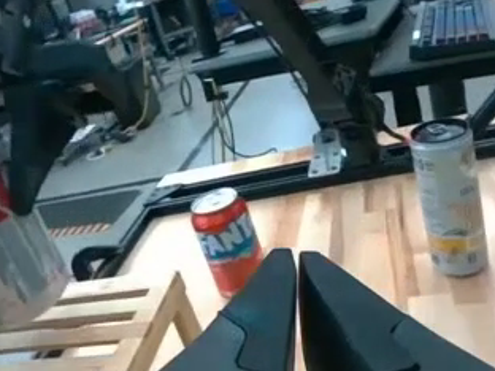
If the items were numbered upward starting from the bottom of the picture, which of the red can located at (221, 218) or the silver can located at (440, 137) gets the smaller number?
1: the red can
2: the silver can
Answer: 1
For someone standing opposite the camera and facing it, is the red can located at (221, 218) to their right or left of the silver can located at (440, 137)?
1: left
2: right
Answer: 2
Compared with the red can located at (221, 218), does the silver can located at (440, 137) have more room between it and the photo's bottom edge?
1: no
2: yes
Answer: 2
